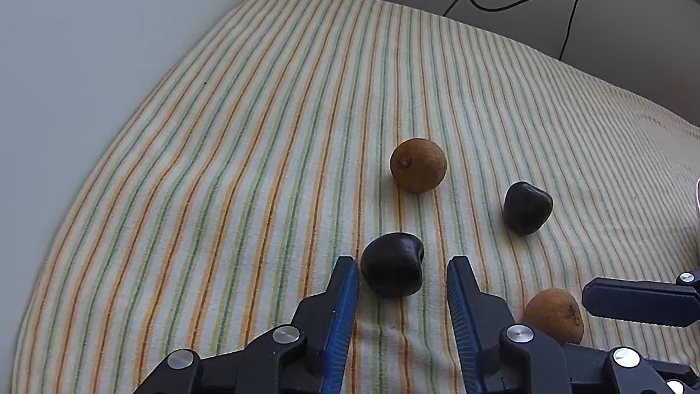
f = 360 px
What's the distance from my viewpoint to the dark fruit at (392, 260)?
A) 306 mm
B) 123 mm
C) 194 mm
B)
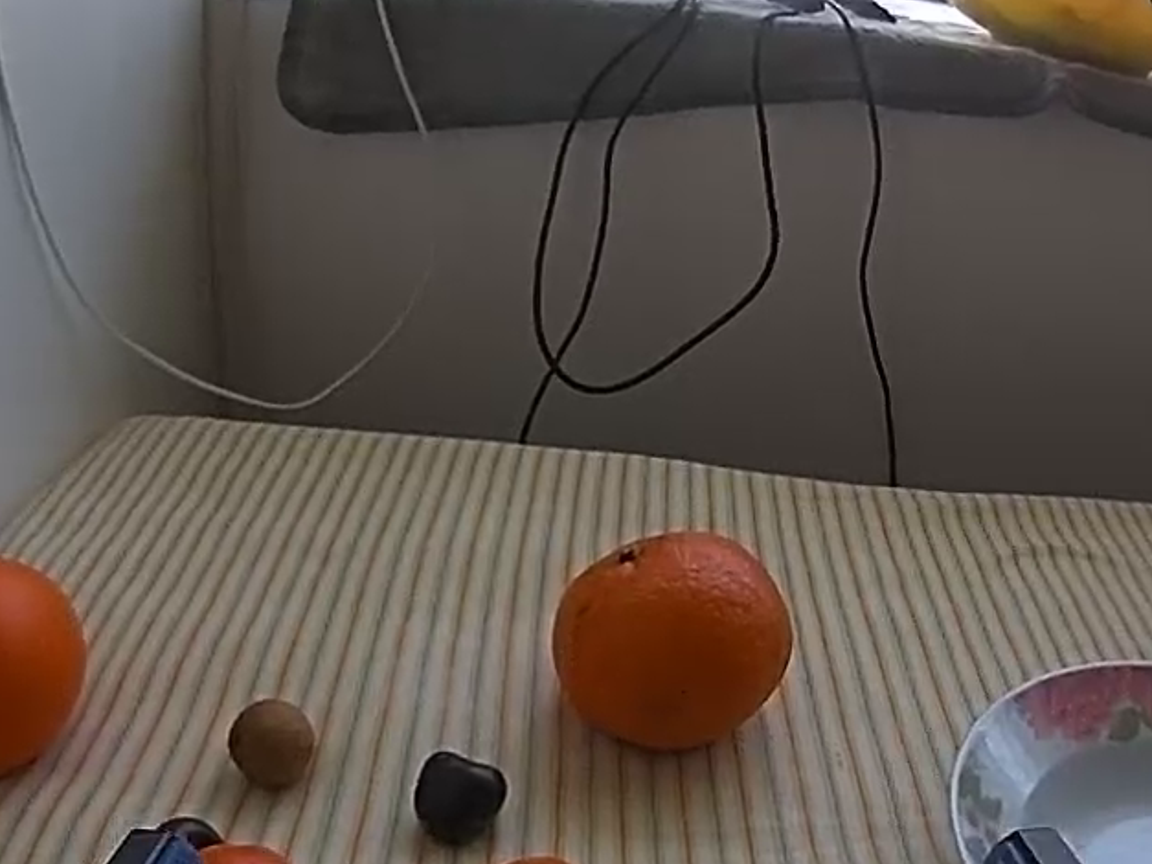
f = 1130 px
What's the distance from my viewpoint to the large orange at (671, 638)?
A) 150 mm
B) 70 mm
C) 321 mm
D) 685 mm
C)
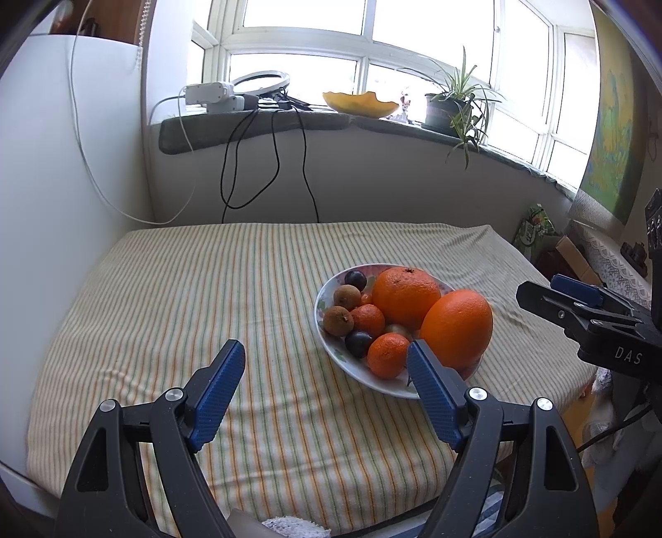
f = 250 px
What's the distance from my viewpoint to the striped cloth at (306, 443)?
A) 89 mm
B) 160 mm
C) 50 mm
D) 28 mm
B)
